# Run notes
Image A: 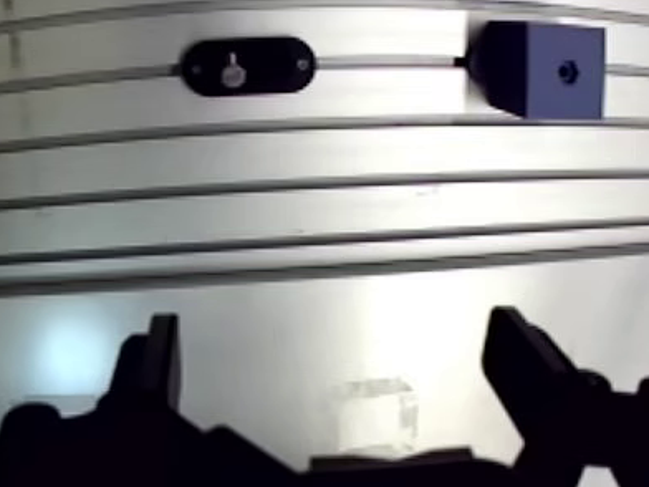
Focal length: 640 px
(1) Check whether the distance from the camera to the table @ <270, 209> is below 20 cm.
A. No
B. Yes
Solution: A
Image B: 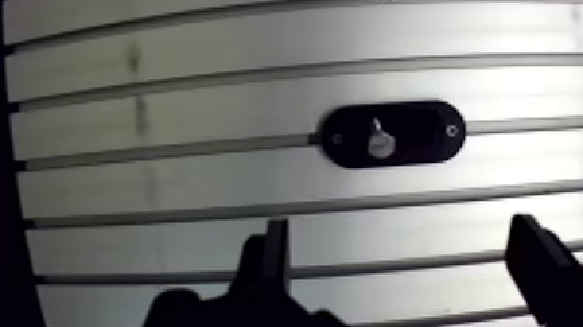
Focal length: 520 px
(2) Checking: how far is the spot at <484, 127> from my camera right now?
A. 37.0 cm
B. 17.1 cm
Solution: A
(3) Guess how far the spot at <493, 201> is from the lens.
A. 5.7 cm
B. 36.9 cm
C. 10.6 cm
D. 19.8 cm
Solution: B
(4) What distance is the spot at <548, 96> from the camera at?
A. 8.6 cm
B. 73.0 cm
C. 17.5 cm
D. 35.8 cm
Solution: D
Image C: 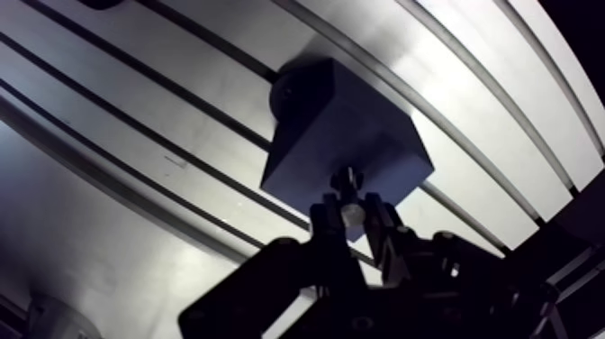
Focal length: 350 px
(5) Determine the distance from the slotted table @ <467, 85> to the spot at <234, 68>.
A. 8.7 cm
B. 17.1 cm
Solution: B
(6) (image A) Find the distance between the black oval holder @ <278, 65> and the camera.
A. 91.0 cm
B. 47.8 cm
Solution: B
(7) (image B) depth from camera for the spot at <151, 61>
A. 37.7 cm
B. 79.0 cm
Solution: A
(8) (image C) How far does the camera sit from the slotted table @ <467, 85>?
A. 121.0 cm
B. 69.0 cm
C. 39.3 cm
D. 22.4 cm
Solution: D
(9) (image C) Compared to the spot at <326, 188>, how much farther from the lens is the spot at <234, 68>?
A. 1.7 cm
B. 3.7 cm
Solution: B
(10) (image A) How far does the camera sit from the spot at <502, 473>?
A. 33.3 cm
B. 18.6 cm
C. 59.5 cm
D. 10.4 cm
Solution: D
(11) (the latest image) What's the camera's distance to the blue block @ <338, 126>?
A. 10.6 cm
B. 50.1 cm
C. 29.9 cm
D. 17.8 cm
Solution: D
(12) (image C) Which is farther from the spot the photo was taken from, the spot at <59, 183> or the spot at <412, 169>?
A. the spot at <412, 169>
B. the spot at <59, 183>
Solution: B
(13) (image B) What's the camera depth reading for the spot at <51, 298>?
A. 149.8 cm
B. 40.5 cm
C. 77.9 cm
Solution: B
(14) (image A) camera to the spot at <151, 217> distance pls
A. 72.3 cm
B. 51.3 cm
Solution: B
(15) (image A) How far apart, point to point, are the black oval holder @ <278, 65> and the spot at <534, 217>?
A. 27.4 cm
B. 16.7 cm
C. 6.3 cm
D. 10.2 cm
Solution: A
